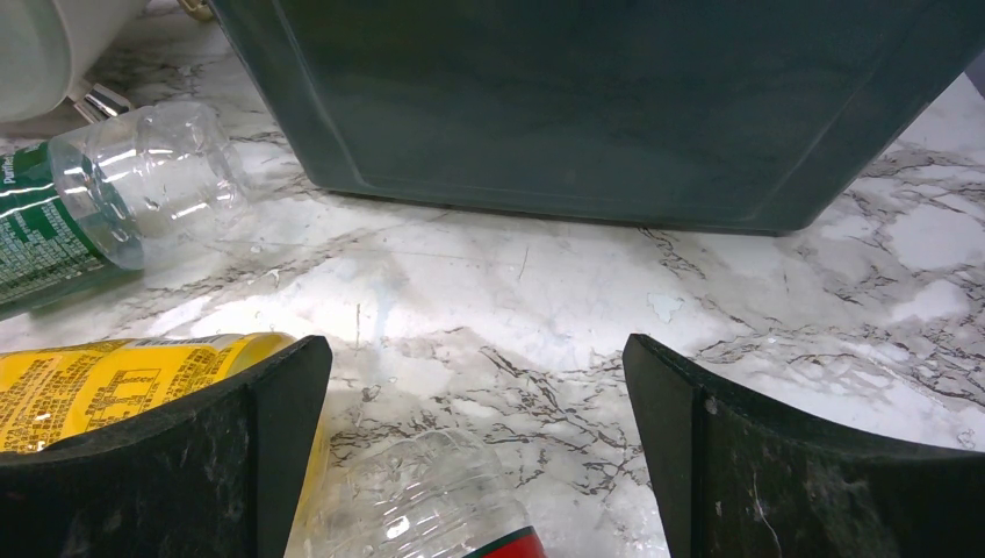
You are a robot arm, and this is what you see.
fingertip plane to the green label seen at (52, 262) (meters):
0.059
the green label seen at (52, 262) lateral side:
left
